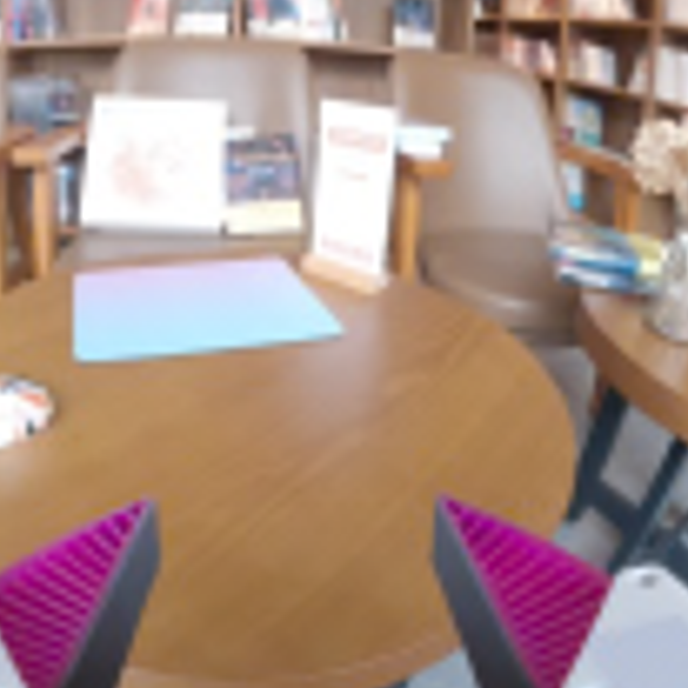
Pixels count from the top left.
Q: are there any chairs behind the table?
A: yes, there are
Q: How far away does the light blue flat mat near x=203, y=310 sit from the point where this was shot?
A: 23.4 inches from the camera.
Q: I need to know: is the round wooden table near x=323, y=444 over 13 inches from the camera?
A: yes
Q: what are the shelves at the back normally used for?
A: storing and displaying books
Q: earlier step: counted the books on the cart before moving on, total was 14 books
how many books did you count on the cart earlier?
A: 14 books
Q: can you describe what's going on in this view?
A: a wooden table with a curved edge fills most of the view, with a pink-to-blue flat sheet and a small upright sign on it. behind it are padded chairs and shelves full of books, and part of another table is off to the right. two gripper fingers with magenta ridged faces poke in from the bottom.
